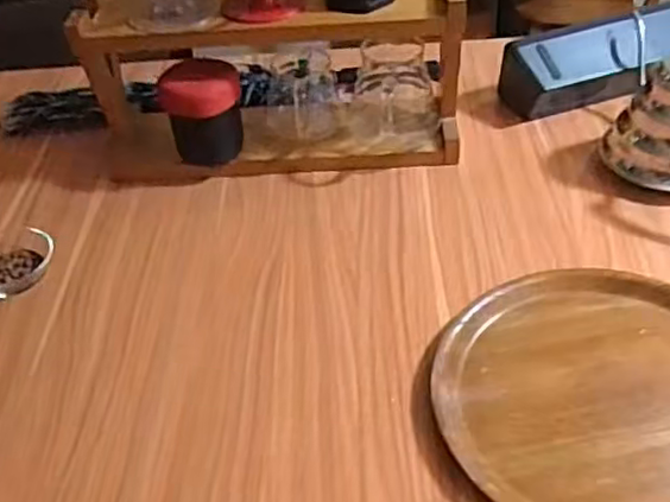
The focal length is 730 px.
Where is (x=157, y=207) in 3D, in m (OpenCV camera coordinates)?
(-0.214, -0.053, 0.877)

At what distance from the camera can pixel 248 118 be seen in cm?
92.7

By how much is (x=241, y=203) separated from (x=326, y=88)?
182 millimetres

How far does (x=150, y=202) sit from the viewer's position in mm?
886

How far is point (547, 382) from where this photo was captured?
2.145 ft

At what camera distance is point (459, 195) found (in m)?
0.858

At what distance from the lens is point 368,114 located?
2.904 feet

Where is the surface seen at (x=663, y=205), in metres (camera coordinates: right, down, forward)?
(0.358, -0.049, 0.812)

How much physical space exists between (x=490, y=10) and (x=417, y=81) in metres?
1.652

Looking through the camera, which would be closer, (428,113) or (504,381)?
(504,381)

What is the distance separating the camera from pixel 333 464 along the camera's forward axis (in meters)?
0.612

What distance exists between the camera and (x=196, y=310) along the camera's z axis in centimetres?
75.3

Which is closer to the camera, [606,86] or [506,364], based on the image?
[506,364]

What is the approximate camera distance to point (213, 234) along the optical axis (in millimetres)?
837

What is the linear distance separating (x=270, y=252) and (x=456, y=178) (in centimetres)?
24.4

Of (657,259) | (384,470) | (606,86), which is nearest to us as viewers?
(384,470)

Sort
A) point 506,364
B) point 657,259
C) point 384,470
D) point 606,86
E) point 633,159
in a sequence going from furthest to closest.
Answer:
point 606,86 → point 633,159 → point 657,259 → point 506,364 → point 384,470

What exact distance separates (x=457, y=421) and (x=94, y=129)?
627 mm

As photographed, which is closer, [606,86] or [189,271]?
[189,271]

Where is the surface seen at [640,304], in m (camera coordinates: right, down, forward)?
(0.286, 0.050, 0.696)

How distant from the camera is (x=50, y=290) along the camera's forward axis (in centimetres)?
78.1

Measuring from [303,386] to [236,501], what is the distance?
12.4 centimetres

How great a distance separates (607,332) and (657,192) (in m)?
0.228
